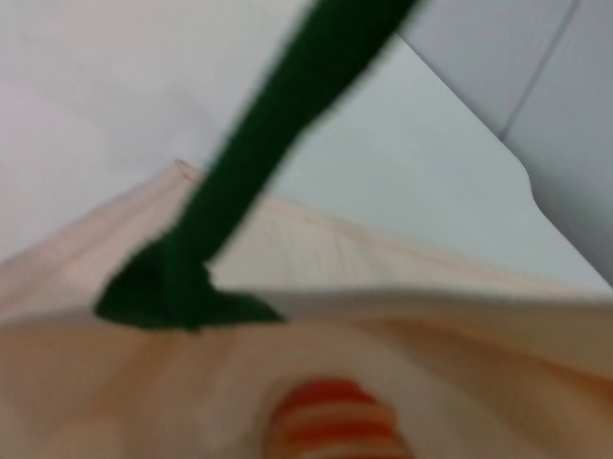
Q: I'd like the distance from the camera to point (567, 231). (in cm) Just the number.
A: 48.9
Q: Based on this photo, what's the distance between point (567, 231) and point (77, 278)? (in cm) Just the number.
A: 37.6
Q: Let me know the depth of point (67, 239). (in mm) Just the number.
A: 358
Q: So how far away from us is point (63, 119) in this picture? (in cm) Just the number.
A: 43.5
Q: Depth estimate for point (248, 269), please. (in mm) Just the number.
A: 368
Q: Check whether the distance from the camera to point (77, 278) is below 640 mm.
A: Yes.
